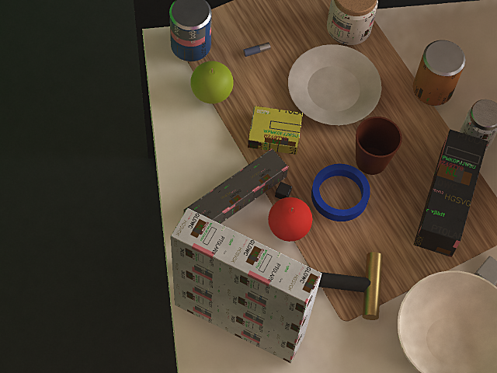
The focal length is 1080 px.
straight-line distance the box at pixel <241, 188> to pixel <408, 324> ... 36 centimetres.
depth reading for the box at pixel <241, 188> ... 183 centimetres.
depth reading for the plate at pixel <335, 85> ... 197 centimetres.
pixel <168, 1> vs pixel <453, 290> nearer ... Pixel <453, 290>.
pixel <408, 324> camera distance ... 176 centimetres.
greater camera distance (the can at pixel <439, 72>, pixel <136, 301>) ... Pixel <136, 301>.
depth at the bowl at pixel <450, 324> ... 178 centimetres.
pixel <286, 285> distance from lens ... 149 centimetres.
